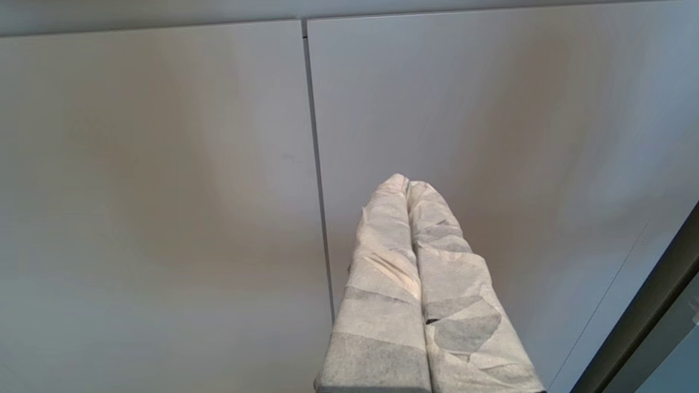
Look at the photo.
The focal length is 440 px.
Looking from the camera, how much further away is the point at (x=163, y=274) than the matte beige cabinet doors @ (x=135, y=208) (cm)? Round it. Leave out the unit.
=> 7
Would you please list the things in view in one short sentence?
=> There are two tape-wrapped gripper fingers, smooth pale panels with a narrow gap between them, and a dark strip at the lower right.
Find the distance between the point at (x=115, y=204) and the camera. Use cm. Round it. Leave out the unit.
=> 47
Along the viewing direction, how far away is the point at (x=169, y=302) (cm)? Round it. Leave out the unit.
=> 59
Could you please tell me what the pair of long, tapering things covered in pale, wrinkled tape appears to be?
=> Gripper fingers
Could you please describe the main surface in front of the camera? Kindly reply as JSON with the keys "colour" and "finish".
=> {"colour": "white or pale grey", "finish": "smooth"}
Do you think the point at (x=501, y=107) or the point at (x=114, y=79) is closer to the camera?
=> point at (x=114, y=79)
